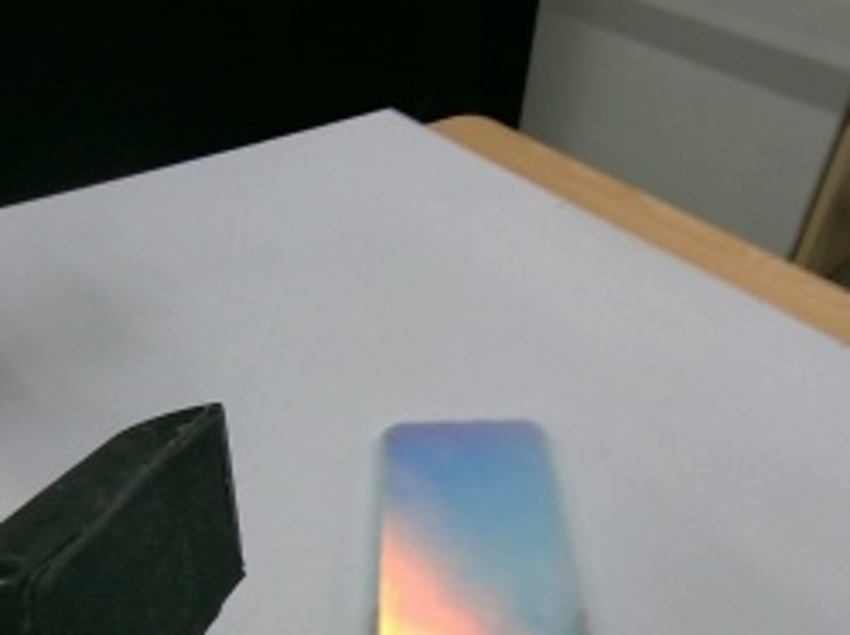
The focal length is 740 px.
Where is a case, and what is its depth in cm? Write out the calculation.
Pixel: (476, 582)
Edge pixels: (376, 595), (577, 589)
Apparent size = √((577 - 376)² + (595 - 589)²) = 201 px
Real size ≈ 7.4 cm
Depth = focal length × real size / apparent size = 740 × 7.4 / 201 = 27.2 cm
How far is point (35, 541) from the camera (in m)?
0.062
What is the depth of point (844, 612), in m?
0.284
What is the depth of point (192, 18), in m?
1.193
